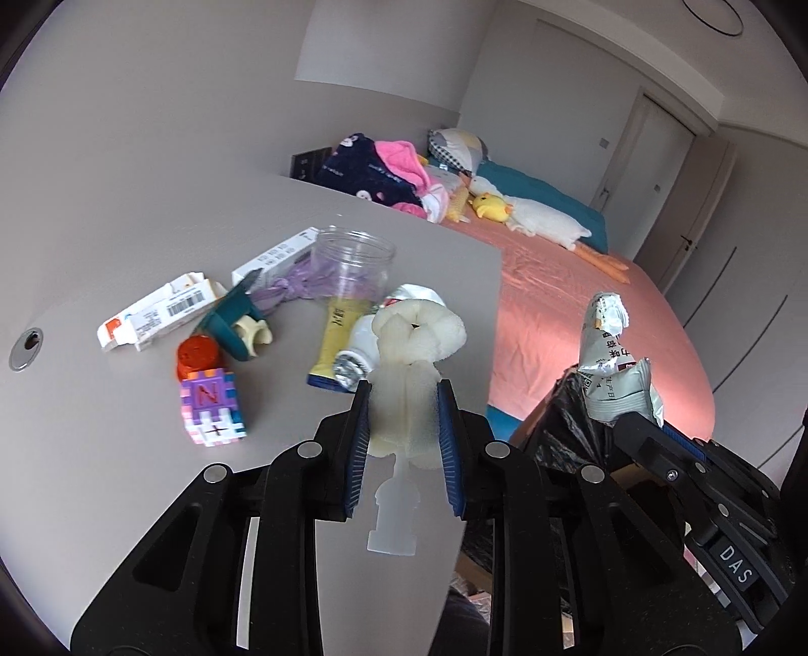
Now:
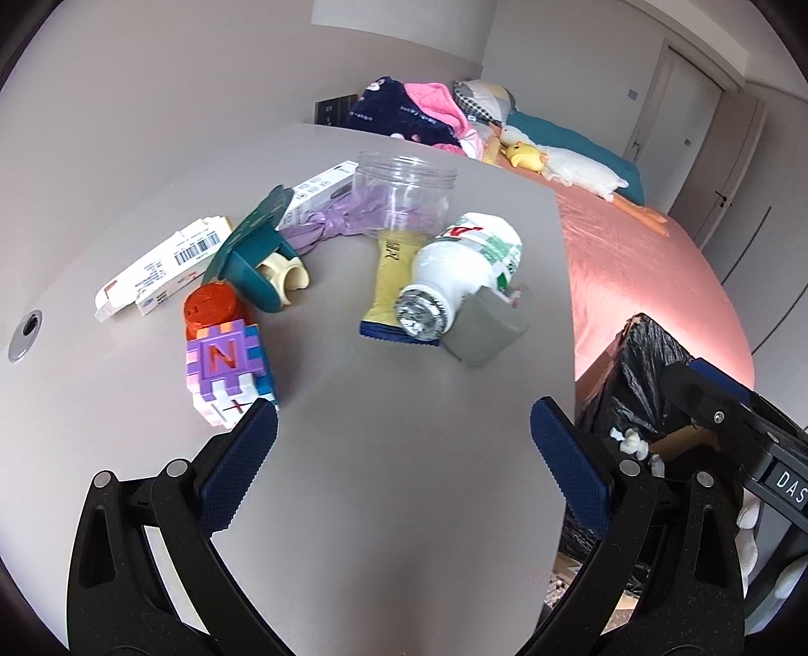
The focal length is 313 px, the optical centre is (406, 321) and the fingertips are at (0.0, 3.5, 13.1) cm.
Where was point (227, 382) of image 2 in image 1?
[211, 413]
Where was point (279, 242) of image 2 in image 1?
[249, 308]
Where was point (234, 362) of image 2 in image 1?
[216, 399]
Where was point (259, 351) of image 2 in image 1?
[234, 393]
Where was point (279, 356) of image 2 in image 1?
[247, 395]
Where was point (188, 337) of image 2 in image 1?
[181, 376]
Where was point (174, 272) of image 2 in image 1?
[167, 321]
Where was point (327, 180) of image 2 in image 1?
[292, 248]
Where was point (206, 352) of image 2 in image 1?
[196, 390]
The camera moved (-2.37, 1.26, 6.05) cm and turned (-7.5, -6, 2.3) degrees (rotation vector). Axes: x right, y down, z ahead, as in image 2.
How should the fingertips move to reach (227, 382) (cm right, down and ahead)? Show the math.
In image 1: (211, 413)
Lens distortion: too large to triangulate
Estimated depth ≈ 11.9 cm
Right of the camera ≈ -7.8 cm
Down from the camera ≈ 2.7 cm
Offset = (right, down, depth) - fingertips = (-7.8, 2.7, 11.9) - (0.0, 3.5, 13.1) = (-7.8, -0.8, -1.2) cm
Would closing now pinch that exact spot? no
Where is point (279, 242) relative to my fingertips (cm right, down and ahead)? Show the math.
In image 1: (249, 308)
Lens distortion: too large to triangulate
Estimated depth ≈ 18.6 cm
Right of the camera ≈ -8.3 cm
Down from the camera ≈ -5.1 cm
Offset = (right, down, depth) - fingertips = (-8.3, -5.1, 18.6) - (0.0, 3.5, 13.1) = (-8.3, -8.6, 5.5) cm
Would closing now pinch that exact spot? no
